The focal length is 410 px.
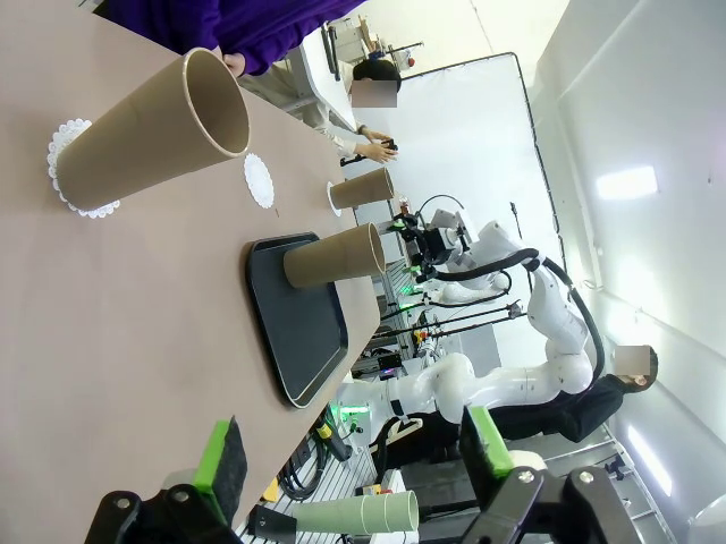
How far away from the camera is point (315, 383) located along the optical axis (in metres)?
0.677

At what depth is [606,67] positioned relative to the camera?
2571 mm

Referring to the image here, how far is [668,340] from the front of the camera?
2.368 metres

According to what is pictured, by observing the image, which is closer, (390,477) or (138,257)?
(138,257)

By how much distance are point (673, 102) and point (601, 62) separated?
965 mm

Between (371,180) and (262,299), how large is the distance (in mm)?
561

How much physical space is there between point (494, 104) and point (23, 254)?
3560 millimetres

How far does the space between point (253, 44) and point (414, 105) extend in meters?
2.762

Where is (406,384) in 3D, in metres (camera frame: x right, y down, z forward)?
(0.137, 0.280, 1.079)

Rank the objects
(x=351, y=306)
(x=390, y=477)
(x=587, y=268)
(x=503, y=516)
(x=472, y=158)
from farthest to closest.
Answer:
(x=587, y=268) > (x=472, y=158) > (x=390, y=477) > (x=351, y=306) > (x=503, y=516)

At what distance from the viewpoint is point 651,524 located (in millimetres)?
2104

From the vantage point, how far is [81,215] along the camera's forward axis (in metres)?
0.290

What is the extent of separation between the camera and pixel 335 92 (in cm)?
160.1

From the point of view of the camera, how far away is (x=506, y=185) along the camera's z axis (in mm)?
3280

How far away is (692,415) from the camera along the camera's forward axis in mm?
2031

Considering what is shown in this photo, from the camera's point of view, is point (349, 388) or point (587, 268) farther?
point (587, 268)

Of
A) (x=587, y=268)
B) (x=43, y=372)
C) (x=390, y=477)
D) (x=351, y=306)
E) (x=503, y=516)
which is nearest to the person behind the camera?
(x=503, y=516)

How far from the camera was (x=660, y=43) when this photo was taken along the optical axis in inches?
70.94

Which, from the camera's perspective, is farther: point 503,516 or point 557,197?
point 557,197

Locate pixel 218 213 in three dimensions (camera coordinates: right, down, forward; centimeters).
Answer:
(-18.2, -8.9, 51.8)

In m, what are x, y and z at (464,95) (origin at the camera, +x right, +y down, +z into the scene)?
(0.914, -1.560, 3.149)

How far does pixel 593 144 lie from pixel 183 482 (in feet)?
12.861

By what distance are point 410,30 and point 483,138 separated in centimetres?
152.7
